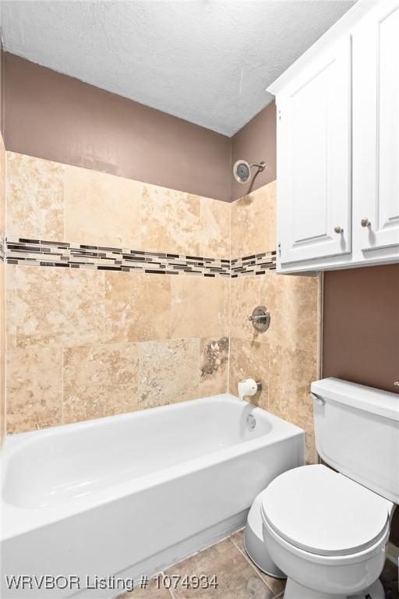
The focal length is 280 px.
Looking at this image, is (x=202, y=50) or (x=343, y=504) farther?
(x=202, y=50)

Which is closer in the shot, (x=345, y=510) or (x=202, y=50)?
(x=345, y=510)

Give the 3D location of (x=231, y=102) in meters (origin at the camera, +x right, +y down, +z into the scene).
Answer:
(0.22, -1.35, 1.92)

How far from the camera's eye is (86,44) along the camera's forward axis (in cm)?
151

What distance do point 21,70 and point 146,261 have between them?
127cm

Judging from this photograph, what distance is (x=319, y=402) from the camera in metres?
1.36

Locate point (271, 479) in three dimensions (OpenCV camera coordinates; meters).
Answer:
(0.39, 0.97, 1.52)

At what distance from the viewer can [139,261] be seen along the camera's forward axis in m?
1.90

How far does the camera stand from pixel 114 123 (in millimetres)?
1852

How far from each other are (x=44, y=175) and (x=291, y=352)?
1800 mm

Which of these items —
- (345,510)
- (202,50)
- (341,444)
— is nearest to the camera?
(345,510)

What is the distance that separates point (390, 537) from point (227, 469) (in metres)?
0.80

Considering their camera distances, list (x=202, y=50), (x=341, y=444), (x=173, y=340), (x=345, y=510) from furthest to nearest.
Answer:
(x=173, y=340), (x=202, y=50), (x=341, y=444), (x=345, y=510)

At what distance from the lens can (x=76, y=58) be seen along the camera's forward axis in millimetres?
1602

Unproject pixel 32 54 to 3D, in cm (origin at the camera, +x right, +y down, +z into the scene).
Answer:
(-94, -137, 158)

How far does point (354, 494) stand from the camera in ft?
3.61

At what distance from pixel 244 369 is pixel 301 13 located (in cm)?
204

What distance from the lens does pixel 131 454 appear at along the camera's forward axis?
1.79 m

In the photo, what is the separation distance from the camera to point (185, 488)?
123 cm

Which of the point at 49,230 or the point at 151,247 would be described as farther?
the point at 151,247

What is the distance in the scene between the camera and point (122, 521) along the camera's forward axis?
1.09 metres

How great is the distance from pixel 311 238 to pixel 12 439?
6.10 ft

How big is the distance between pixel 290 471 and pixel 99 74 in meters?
2.41
